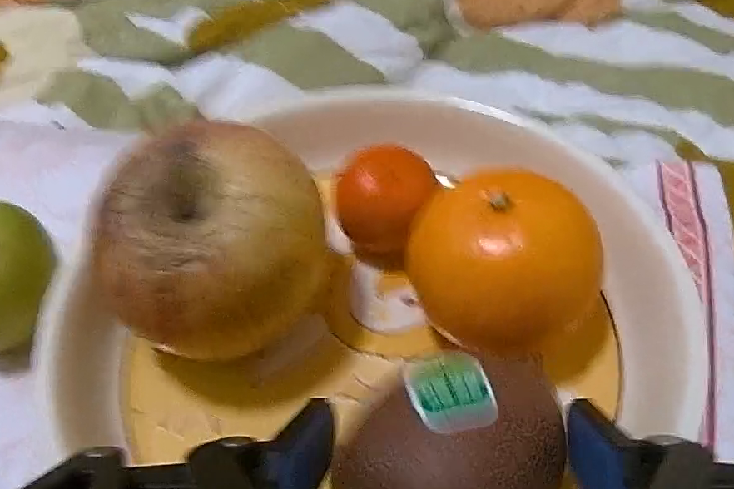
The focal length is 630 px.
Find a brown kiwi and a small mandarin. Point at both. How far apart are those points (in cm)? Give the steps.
Brown kiwi: at (450, 477), depth ≈ 11.2 cm
Small mandarin: at (385, 195), depth ≈ 20.2 cm
Difference across the image ≈ 6.6 cm
Depth difference = 20.2 − 11.2 = 9.0 cm
Distance = √(difference across the image² + depth difference²) = √(6.6² + 9.0²) = 11.2 cm
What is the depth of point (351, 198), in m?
0.206
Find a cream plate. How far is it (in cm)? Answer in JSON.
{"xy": [654, 269], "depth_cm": 18.9}
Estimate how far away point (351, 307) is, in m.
0.206
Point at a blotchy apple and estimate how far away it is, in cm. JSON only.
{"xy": [209, 240], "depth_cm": 15.1}
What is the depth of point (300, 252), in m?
0.164
